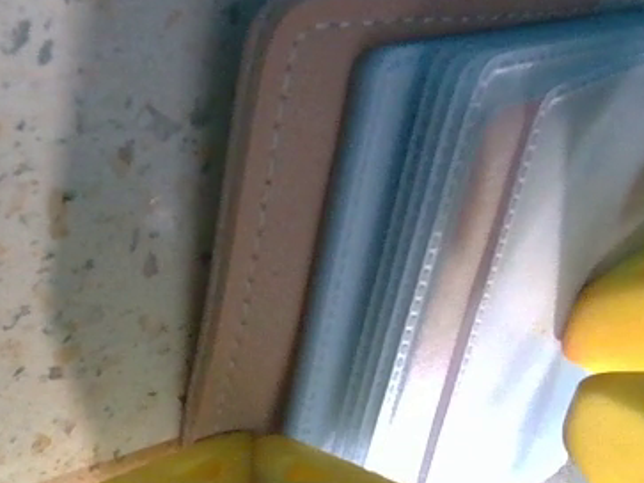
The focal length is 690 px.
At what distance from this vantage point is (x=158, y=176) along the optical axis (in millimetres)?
66

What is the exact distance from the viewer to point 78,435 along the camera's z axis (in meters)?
0.075

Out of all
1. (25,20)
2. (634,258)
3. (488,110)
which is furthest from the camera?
(634,258)

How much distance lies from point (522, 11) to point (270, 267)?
0.043 metres

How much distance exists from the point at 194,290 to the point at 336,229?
1.7 cm

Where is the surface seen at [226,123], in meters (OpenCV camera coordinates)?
(-0.010, -0.012, 0.068)

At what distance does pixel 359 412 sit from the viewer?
0.092m

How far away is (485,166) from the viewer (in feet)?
0.260

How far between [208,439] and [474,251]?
1.59 inches

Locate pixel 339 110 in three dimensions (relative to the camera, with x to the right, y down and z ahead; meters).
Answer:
(0.002, -0.013, 0.069)

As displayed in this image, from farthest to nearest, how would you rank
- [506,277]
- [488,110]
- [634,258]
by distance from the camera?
[634,258] > [506,277] > [488,110]

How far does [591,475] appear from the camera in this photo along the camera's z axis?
4.39 inches

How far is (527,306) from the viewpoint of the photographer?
0.109m

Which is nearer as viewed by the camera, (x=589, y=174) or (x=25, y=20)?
(x=25, y=20)

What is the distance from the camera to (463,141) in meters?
0.074

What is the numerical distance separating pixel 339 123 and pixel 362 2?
0.012m

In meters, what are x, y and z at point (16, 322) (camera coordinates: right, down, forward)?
(-0.029, 0.008, 0.063)

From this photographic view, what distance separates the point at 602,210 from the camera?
0.111 meters

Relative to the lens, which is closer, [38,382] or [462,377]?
[38,382]

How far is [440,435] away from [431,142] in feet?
0.183

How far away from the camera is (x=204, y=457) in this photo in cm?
8.1

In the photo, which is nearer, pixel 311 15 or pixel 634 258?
pixel 311 15
